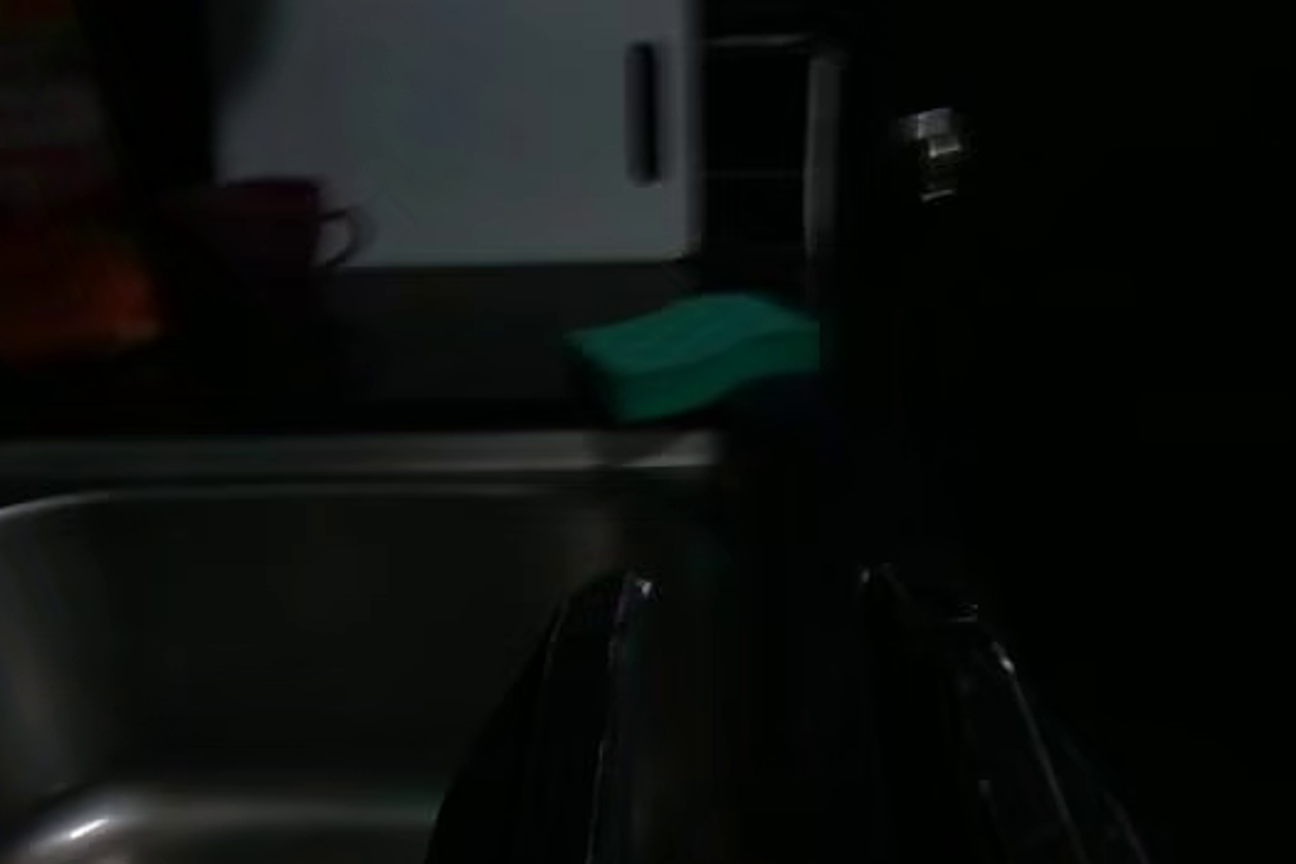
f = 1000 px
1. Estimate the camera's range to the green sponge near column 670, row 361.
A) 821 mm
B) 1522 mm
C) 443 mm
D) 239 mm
C
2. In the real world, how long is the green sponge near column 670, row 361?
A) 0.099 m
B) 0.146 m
A
